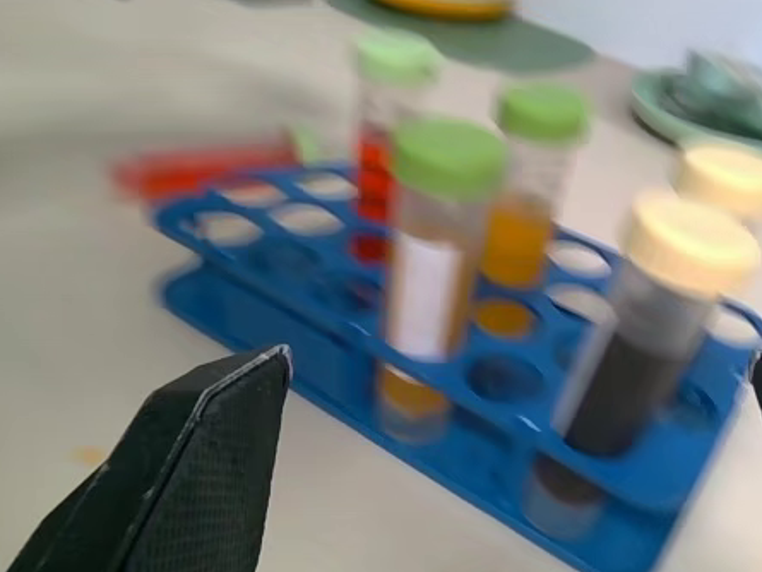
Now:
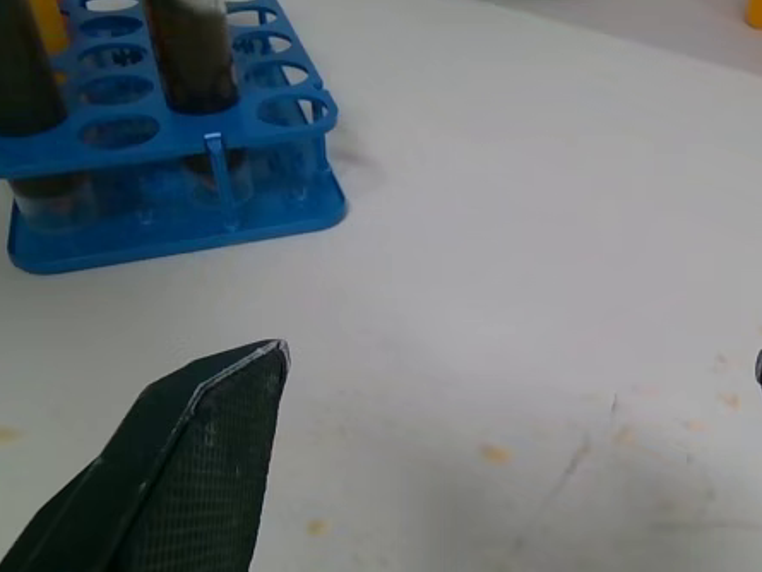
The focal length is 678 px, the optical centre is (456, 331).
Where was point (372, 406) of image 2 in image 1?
[544, 568]
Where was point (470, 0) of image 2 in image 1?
hidden
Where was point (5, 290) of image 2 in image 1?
hidden
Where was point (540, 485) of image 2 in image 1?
out of view
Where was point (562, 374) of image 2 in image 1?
out of view
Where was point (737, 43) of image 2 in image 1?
out of view
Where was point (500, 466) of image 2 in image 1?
out of view
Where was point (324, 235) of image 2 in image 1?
hidden
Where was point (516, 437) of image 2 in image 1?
out of view
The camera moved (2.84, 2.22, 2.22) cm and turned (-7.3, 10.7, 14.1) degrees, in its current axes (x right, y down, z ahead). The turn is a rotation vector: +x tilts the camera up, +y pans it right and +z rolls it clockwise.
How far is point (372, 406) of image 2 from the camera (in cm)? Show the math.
Same point in image 1: (544, 568)
Lens distortion: small
Without the rotation = (544, 568) rotated by (7.3, -10.7, -14.1) degrees = (459, 461)
Parallax in x = 459 - 372 = 87 px
Pixels from centre = 459 - 456 = 3 px
Depth = (focal length · move right - pixels from centre · move ahead) / parallax = (678 · 2.84 - 3 · 2.22) / 87 = (1925.52 - 6.66) / 87 = 1918.86 / 87 = 22.1 cm
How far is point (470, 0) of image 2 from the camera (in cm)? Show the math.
Same point in image 1: hidden, so can't triangulate
Depth by eye ≈ 52.2 cm
